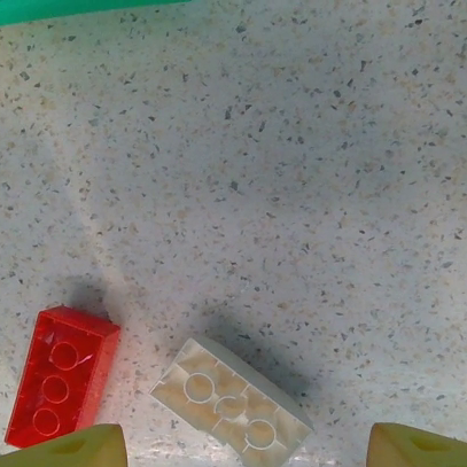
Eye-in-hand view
Question: If objects are stored in an array ordered by image column, with index 0 at the left, which gets the last index: the red lego near x=62, y=375 or the cream lego near x=232, y=409?
Answer: The cream lego.

Question: Suppose a sheet of paper hides the photo's right half. Would most of the red lego near x=62, y=375 be hidden?
Answer: No.

